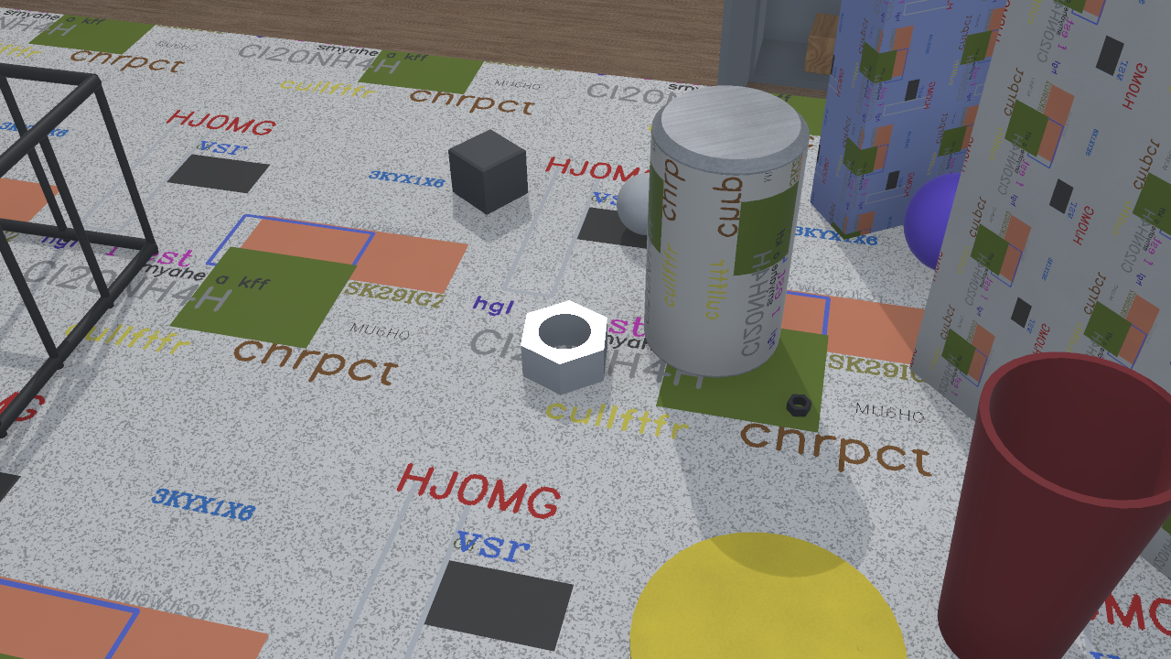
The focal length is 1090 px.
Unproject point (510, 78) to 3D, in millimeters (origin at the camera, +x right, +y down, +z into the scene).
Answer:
(-50, -167, 728)

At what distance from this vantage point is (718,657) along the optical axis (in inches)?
15.89

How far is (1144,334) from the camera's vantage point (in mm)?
398

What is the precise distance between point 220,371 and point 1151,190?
0.40 metres

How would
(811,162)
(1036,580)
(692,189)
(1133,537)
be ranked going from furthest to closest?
(811,162), (692,189), (1036,580), (1133,537)

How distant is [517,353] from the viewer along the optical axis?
531 millimetres

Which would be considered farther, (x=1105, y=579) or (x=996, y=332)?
(x=996, y=332)

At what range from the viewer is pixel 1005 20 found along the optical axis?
1.308ft

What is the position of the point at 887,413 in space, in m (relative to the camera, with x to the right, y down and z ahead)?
(0.138, 0.038, 0.500)

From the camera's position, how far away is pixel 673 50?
236.7 centimetres

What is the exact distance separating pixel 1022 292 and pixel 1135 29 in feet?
0.39

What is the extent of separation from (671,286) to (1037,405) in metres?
0.17

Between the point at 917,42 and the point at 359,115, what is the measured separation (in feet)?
1.14

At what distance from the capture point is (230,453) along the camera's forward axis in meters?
0.48

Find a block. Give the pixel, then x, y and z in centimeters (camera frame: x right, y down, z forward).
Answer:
[488,171], at (-5.3, -8.6, 59.7)

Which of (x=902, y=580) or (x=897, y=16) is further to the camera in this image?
(x=897, y=16)

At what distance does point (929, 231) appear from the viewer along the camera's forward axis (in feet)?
1.79

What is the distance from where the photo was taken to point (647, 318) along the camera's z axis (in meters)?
0.52
